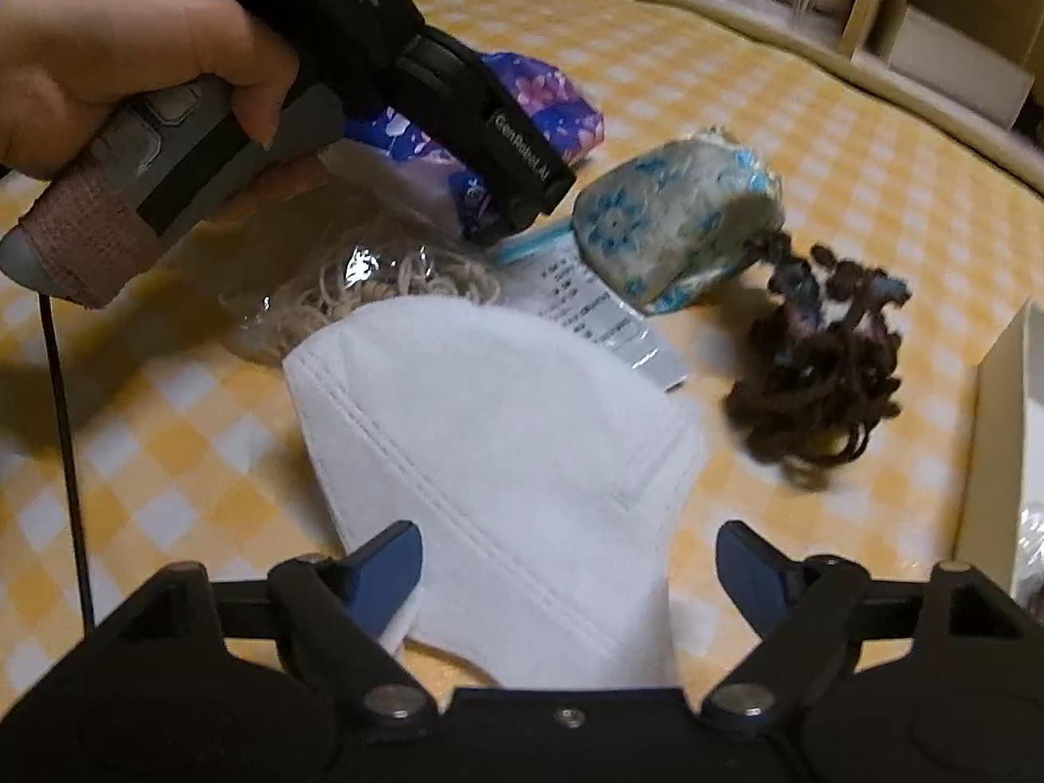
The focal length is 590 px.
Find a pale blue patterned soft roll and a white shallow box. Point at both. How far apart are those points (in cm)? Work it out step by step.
Pale blue patterned soft roll: pixel (665, 226), depth: about 24.4 cm
White shallow box: pixel (930, 50), depth: about 48.2 cm
Difference in the image plane: about 45.4 cm
Depth difference = 48.2 - 24.4 = 23.8 cm
Straight-line distance = sqrt(difference in the image plane^2 + depth difference^2) = sqrt(45.4^2 + 23.8^2) = 51.3 cm
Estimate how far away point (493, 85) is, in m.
0.16
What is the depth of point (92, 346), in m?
0.19
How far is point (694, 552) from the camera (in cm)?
19.6
